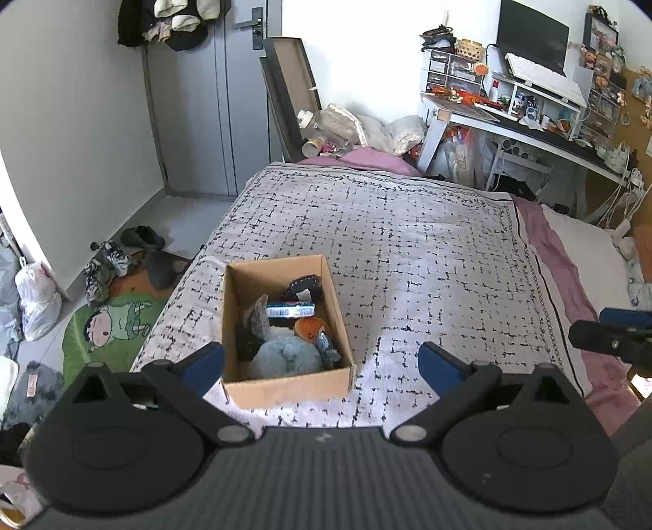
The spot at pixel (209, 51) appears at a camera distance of 1089 millimetres.
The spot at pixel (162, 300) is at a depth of 1093 millimetres.
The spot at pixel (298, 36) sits 1009 millimetres from the camera.
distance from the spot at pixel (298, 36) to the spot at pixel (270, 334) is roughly 1253 millimetres
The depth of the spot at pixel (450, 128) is 1110 millimetres.
